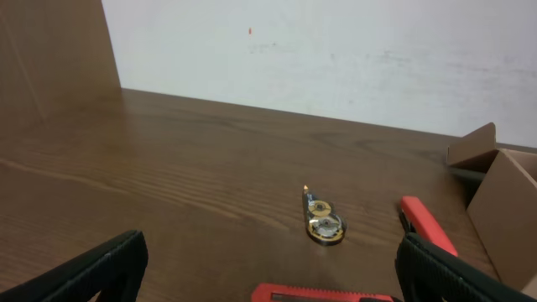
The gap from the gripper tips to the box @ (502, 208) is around 0.332m.
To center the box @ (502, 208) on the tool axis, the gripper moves 0.259m right and 0.117m down.
